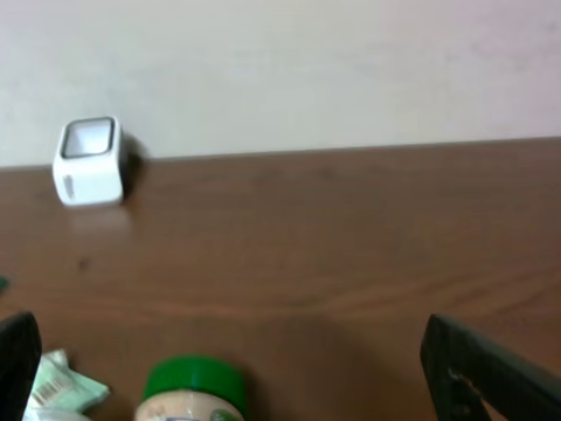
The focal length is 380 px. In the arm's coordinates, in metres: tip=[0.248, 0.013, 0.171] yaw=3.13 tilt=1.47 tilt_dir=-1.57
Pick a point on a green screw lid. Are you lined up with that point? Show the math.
Green screw lid: at (198, 373)
Spot straight below the gripper: below the image
Error right in the image: about -0.032 m
Error up in the image: about 0.077 m
Image right, in the arm's axes = (cos(yaw), sin(yaw)) = (cos(3.13), sin(3.13)) = (-1.000, 0.012)
Image up, in the arm's axes = (-sin(yaw), cos(yaw)) = (-0.012, -1.000)
Move = error right * image right + error up * image up = -0.032 * (-1.000, 0.012) + 0.077 * (-0.012, -1.000) = (0.031, -0.077) m
Goal = tip + move = (0.248, 0.013) + (0.031, -0.077) = (0.279, -0.064) m
Length of the move = sqrt(0.031^2 + (-0.077)^2) = 0.083 m
Lined up (within 0.02 m)? 0.083 >= 0.02, so no
